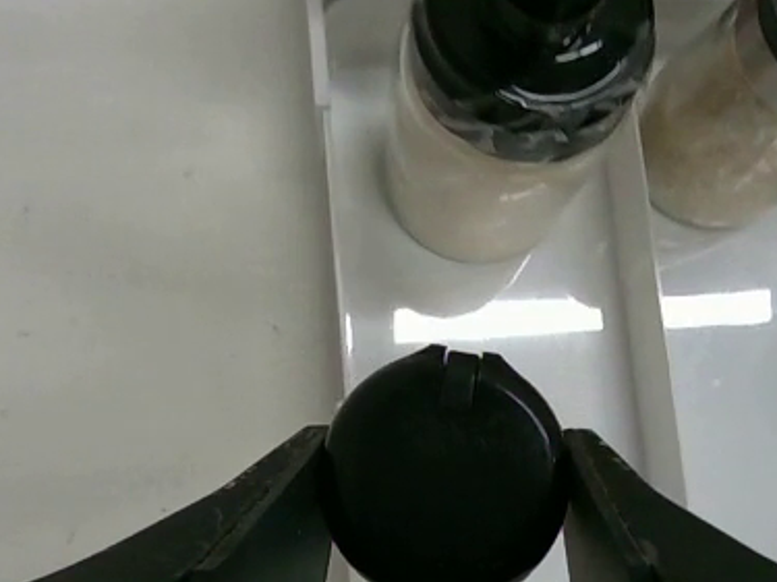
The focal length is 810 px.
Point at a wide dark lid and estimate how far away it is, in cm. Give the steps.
Location: (444, 502)
Opposite edges: (328, 476), (558, 476)
Apparent size = 558 - 328 = 230 px
True size ≈ 3.7 cm
Distance from the camera = focal length * true size / apparent size = 810 * 3.7 / 230 = 13.0 cm
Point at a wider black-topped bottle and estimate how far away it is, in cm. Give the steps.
Location: (527, 44)
Opposite edges: (407, 29), (641, 81)
Apparent size = sqrt((641 - 407)^2 + (81 - 29)^2) = 240 px
True size ≈ 5.5 cm
Distance from the camera = focal length * true size / apparent size = 810 * 5.5 / 240 = 18.6 cm
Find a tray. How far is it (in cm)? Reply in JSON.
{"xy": [734, 365], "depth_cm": 29.4}
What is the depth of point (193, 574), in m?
0.079
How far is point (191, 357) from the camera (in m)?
0.270
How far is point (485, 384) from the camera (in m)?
0.133
